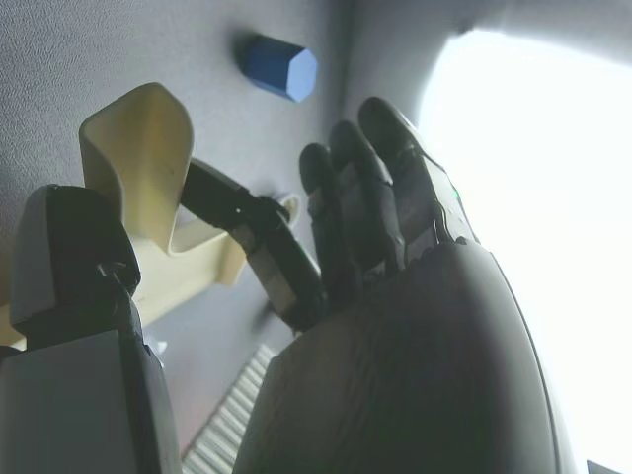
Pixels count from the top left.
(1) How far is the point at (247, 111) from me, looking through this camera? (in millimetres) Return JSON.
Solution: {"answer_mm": 221}
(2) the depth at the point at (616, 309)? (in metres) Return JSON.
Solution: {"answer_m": 0.321}
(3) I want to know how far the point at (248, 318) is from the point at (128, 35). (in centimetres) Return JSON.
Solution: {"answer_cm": 27.9}
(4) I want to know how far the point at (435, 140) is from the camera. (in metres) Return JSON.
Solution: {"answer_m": 0.294}
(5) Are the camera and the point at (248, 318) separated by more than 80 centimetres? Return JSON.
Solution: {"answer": false}
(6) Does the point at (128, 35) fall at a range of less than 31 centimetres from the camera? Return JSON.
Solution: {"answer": true}
